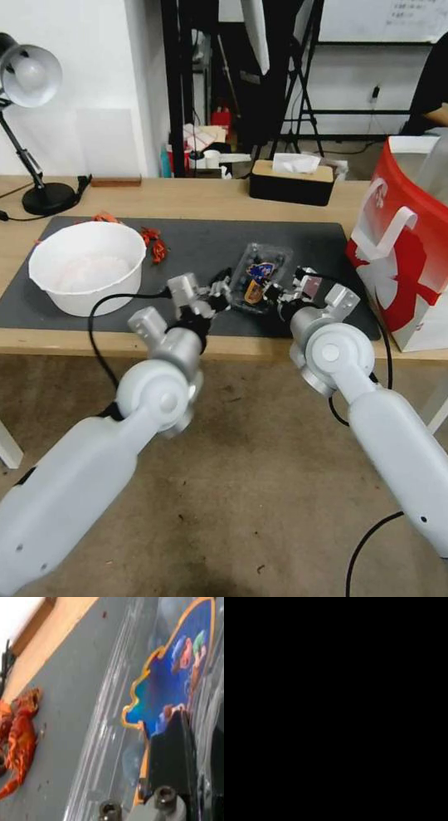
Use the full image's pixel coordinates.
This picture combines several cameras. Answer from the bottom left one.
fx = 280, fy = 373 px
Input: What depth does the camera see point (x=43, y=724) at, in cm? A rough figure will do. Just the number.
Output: 35
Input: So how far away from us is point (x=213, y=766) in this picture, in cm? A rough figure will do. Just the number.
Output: 10
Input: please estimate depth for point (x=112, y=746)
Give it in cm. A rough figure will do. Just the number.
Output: 21
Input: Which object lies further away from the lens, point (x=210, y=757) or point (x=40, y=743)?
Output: point (x=40, y=743)
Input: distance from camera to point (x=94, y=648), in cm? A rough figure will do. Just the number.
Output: 33
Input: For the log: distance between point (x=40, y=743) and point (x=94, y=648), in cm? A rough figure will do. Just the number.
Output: 10
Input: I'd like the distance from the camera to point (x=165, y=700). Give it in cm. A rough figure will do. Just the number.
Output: 15
